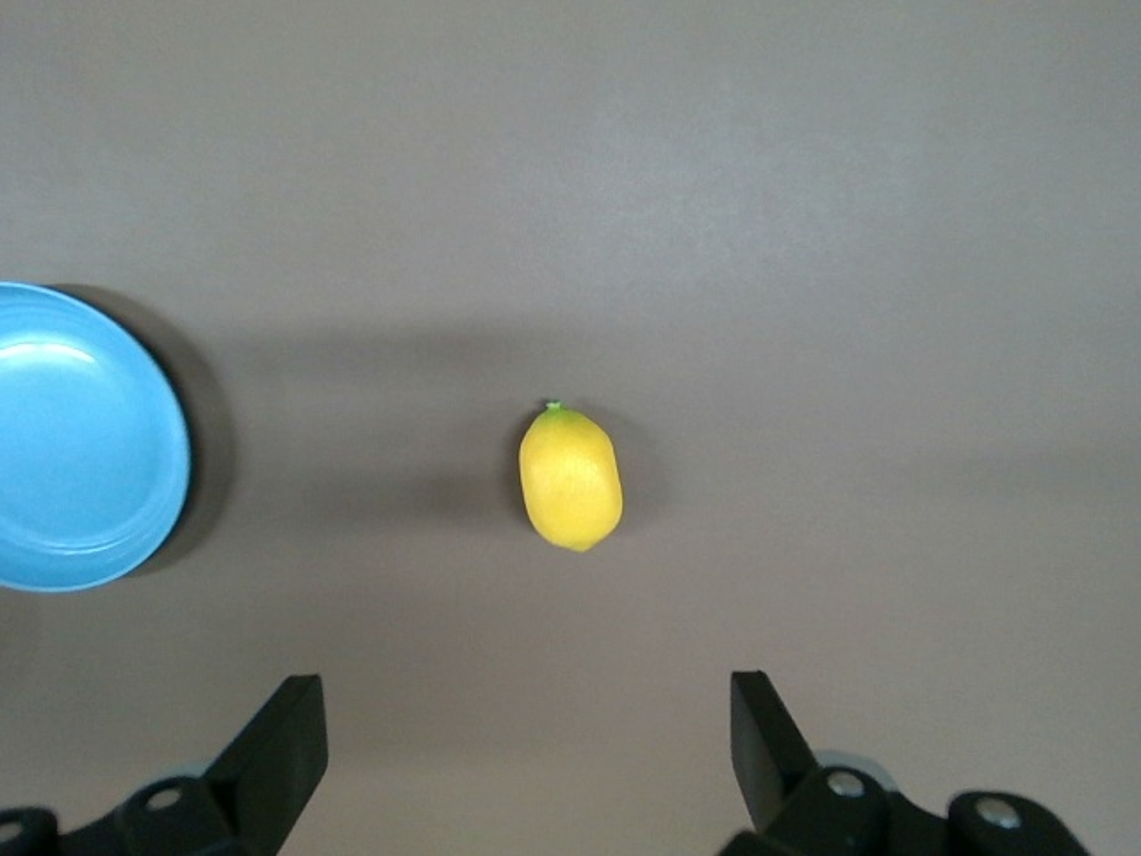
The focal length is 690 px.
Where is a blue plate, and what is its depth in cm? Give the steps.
Pixel: (81, 437)
Opposite edges: (96, 309), (96, 585)
Apparent span = 585 − 309 = 276 px
True span ≈ 17.9 cm
Distance from the camera = focal length × true span / apparent span = 690 × 17.9 / 276 = 44.7 cm
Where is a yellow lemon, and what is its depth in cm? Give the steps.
Pixel: (571, 480)
Opposite edges: (557, 402), (582, 551)
Apparent span = √((582 − 557)² + (551 − 402)²) = 151 px
True span ≈ 9.3 cm
Distance from the camera = focal length × true span / apparent span = 690 × 9.3 / 151 = 42.5 cm
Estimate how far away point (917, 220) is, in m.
0.418
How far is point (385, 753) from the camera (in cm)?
50.4
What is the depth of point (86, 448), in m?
0.444
